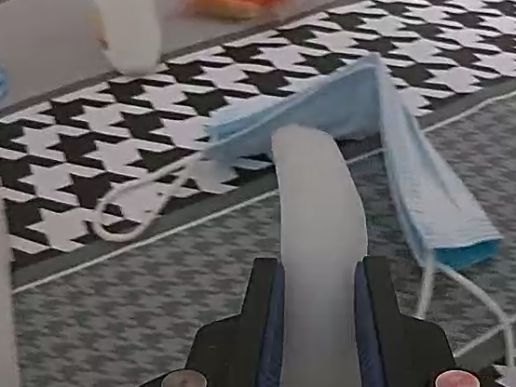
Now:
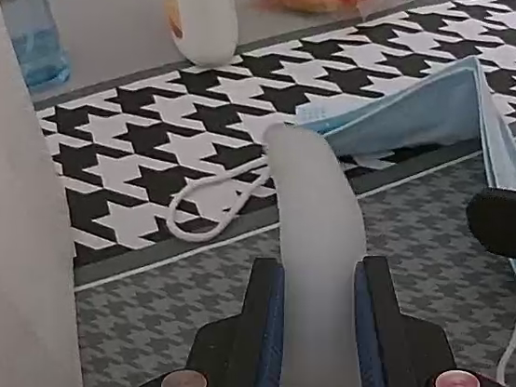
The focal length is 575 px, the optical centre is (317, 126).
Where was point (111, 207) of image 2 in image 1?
[44, 214]
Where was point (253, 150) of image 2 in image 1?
[174, 153]
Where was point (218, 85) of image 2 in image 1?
[143, 93]
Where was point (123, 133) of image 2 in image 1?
[55, 143]
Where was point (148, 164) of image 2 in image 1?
[78, 171]
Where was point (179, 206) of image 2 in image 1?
[105, 209]
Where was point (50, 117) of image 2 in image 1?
out of view
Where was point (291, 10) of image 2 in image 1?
[215, 17]
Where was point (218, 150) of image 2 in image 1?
[142, 155]
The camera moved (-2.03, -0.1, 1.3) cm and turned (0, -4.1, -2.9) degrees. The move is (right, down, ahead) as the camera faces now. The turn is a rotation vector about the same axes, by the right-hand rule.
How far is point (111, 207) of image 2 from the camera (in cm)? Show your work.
In image 1: (44, 214)
Lens distortion: too large to triangulate
Estimated depth ≈ 23.4 cm
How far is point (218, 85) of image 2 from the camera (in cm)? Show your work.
In image 1: (143, 93)
Lens distortion: too large to triangulate
Estimated depth ≈ 30.2 cm
